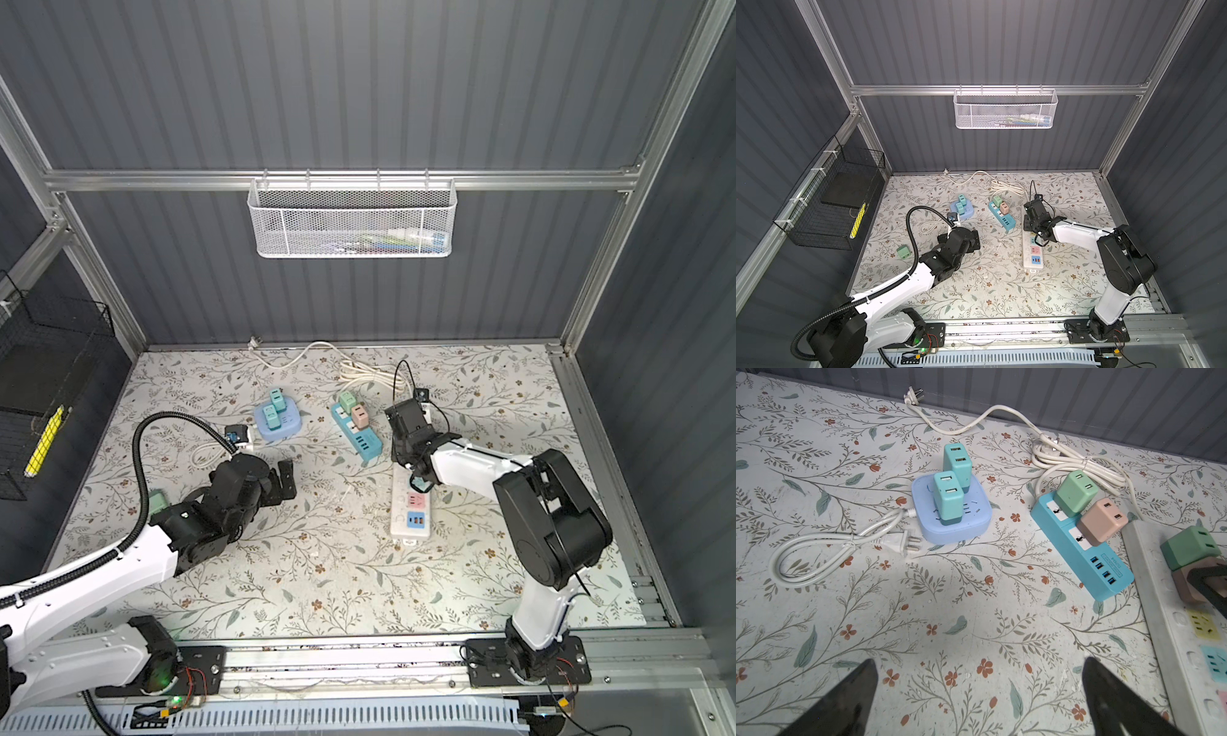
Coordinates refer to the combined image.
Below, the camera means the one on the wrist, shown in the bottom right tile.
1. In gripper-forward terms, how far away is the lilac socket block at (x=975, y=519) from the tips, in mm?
195 millimetres from the fingertips.
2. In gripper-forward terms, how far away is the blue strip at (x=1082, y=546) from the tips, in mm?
188 millimetres from the fingertips.
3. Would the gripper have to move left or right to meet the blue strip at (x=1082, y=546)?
The blue strip at (x=1082, y=546)? right.
